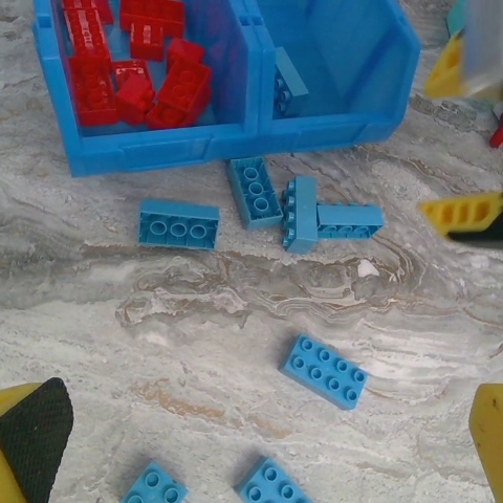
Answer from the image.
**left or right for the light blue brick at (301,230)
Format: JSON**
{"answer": "right"}

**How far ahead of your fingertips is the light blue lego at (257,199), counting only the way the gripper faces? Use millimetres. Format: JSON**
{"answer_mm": 278}

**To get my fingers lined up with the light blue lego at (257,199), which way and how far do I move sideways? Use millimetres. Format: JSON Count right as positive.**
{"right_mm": -8}

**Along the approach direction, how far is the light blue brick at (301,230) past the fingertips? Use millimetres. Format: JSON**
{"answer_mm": 257}

